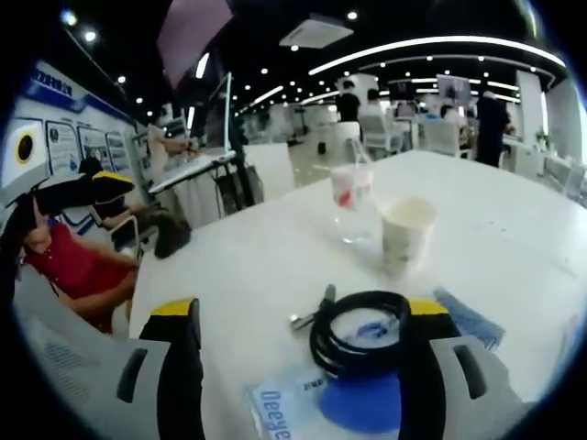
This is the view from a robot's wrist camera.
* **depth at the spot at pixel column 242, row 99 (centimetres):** 435
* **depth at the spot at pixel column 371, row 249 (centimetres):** 27
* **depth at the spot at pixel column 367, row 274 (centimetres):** 23
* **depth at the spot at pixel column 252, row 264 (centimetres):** 29
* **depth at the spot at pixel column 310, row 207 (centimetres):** 43
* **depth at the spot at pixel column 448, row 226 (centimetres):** 27
